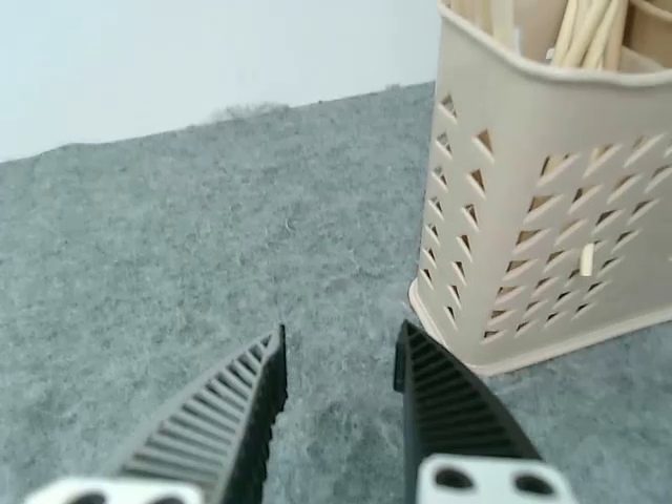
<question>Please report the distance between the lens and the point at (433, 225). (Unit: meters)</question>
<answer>0.203 m</answer>
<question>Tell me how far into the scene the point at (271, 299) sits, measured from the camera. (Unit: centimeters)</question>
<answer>25.2 cm</answer>
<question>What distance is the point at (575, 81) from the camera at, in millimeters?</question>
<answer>118 mm</answer>
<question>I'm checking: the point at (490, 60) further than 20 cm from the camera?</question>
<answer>No</answer>
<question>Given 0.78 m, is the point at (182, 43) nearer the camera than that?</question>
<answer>Yes</answer>
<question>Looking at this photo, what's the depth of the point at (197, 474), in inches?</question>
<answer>3.1 in</answer>
